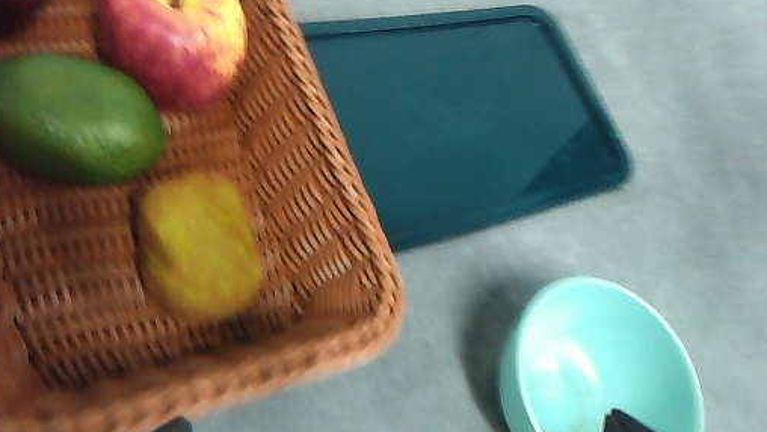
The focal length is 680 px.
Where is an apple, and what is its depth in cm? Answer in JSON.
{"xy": [174, 24], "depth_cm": 32.4}
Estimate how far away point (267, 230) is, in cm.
37.1
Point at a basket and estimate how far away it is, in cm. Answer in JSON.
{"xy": [346, 194], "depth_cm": 34.2}
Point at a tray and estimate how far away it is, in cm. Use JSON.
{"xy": [465, 117], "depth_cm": 47.6}
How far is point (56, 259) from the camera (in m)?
0.329
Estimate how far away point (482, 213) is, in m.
0.448
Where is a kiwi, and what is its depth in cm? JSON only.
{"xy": [197, 245], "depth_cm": 30.9}
